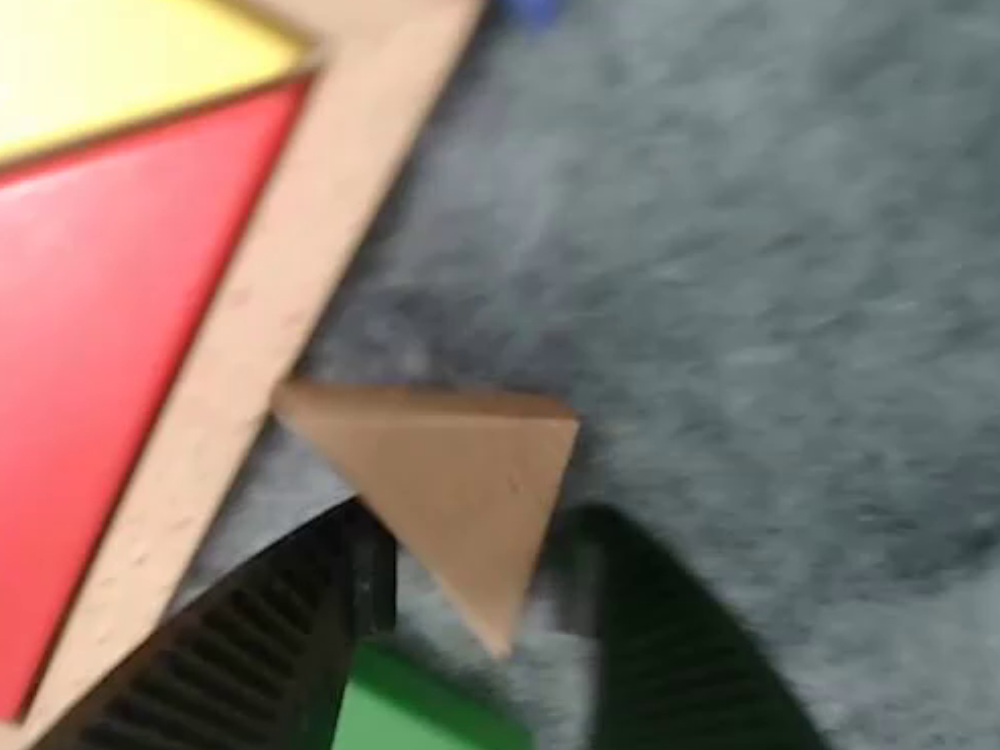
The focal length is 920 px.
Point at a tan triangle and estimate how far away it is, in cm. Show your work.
Pixel: (443, 469)
Opposite edges: (386, 526), (530, 395)
Size in pixels = √((530 - 386)² + (526 - 395)²) = 195 px
Actual size ≈ 2.3 cm
Depth = focal length · actual size / size in pixels = 920 · 2.3 / 195 = 10.9 cm
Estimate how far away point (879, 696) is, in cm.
13.1
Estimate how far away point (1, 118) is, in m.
0.089
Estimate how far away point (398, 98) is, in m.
0.087
